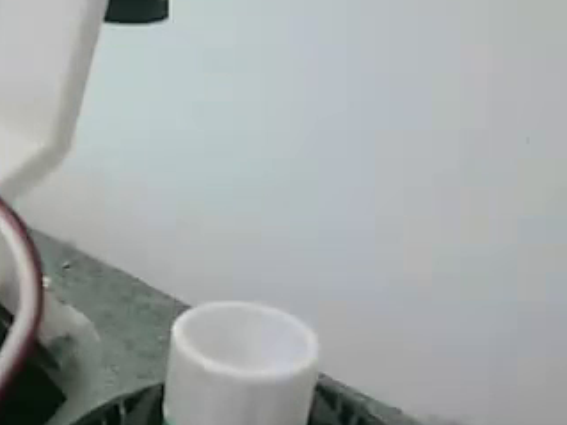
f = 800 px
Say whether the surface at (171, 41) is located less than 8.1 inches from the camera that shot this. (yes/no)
no

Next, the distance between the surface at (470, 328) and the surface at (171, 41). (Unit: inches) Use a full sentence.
The surface at (470, 328) and the surface at (171, 41) sit about 9.8 inches from each other.

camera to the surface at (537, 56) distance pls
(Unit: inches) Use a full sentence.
The surface at (537, 56) sits 15.1 inches from the camera.

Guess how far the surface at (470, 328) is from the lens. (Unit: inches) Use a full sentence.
Measured from the camera, the surface at (470, 328) is 17.5 inches away.

